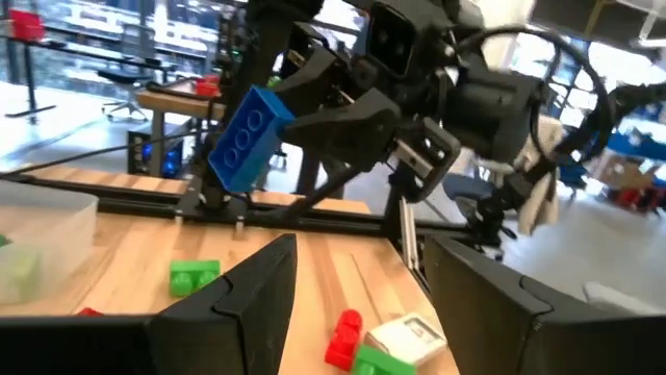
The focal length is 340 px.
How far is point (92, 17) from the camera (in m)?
3.62
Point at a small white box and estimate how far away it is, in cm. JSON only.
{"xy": [406, 338], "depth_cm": 41.8}
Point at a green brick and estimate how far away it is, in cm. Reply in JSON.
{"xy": [370, 357], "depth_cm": 36.5}
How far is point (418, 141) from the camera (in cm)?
23.6
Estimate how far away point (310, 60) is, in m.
0.26
